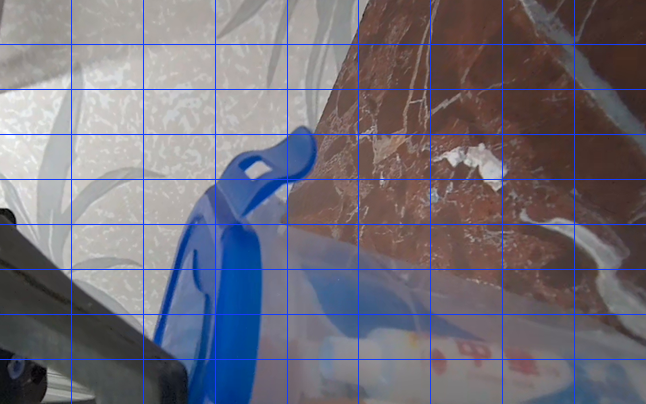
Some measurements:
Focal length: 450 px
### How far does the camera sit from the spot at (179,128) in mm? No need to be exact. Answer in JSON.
{"answer_mm": 494}

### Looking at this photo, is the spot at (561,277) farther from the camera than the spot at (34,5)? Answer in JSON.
{"answer": false}

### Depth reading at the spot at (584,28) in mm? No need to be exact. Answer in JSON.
{"answer_mm": 226}

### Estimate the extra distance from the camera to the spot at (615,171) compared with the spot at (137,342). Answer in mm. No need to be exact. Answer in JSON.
{"answer_mm": 107}

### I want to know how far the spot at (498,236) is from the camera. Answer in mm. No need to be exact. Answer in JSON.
{"answer_mm": 235}

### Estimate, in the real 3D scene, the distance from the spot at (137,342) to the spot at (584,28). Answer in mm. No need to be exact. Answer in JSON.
{"answer_mm": 220}

